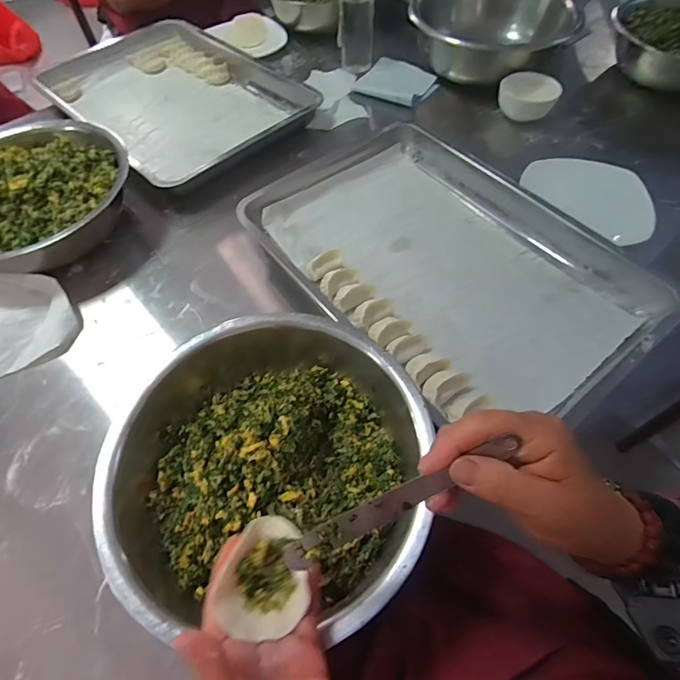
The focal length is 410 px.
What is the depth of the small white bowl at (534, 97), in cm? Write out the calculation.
Endpoints: (497, 93), (562, 93)
Real span ≈ 11.7 cm
Span in pixels = 562 - 497 = 65 px
Depth = focal length × real span / span in pixels = 410 × 11.7 / 65 = 73.8 cm
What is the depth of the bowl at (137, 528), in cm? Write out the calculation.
Endpoints: (92, 517), (433, 517)
Real span ≈ 34.1 cm
Span in pixels = 433 - 92 = 341 px
Depth = focal length × real span / span in pixels = 410 × 34.1 / 341 = 41.0 cm
